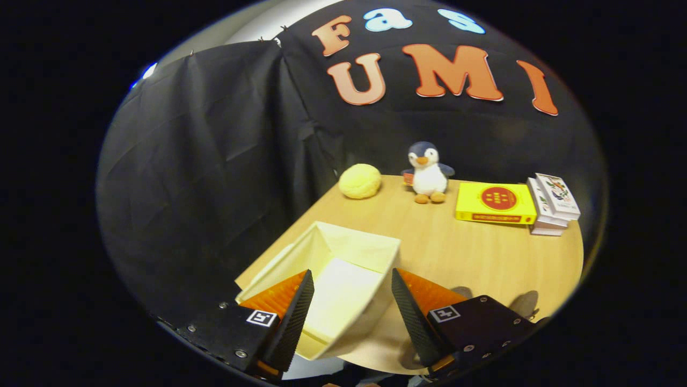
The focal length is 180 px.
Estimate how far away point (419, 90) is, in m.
0.561
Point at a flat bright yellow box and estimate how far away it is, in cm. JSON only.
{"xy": [495, 203], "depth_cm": 39.6}
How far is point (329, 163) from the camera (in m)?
1.194
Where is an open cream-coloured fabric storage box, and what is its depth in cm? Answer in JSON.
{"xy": [343, 269], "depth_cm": 41.3}
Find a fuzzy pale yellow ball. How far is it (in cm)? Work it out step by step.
Pixel: (360, 181)
Edge pixels: (337, 181), (381, 181)
Size in pixels = 381 - 337 = 44 px
Physical size: about 17.0 cm
Depth = focal length * physical size / size in pixels = 180 * 17.0 / 44 = 69.5 cm
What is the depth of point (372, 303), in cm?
21.7
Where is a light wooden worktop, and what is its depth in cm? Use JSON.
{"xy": [483, 258], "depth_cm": 32.0}
